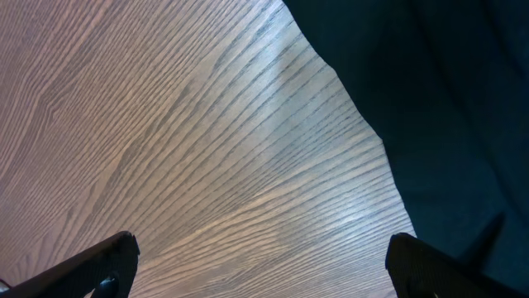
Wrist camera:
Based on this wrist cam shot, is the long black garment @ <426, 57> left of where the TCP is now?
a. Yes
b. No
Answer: b. No
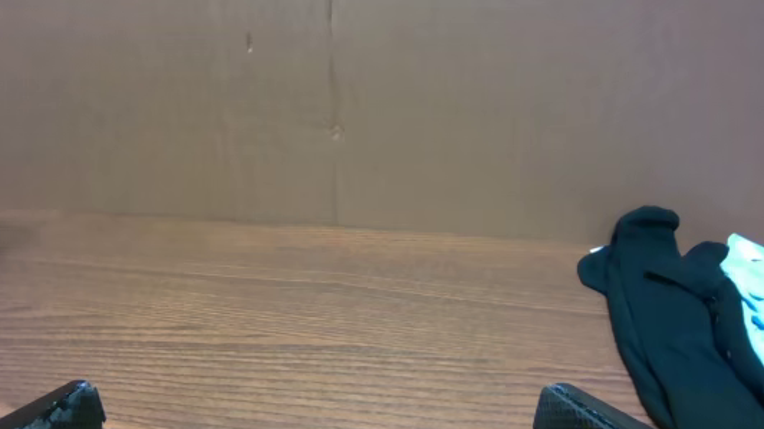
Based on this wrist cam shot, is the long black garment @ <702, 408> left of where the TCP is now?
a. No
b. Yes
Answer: a. No
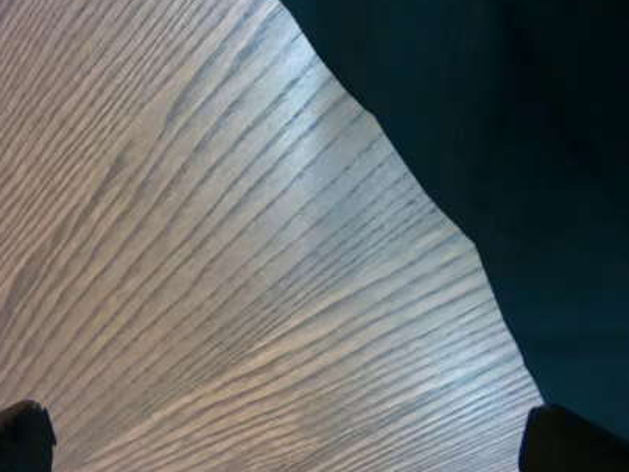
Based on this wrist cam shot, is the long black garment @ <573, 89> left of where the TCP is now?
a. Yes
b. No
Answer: b. No
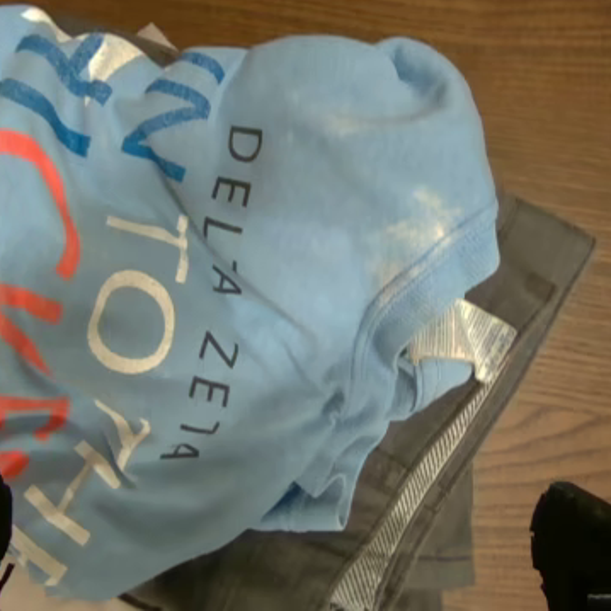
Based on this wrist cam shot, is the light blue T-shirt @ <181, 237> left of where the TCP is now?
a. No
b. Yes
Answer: b. Yes
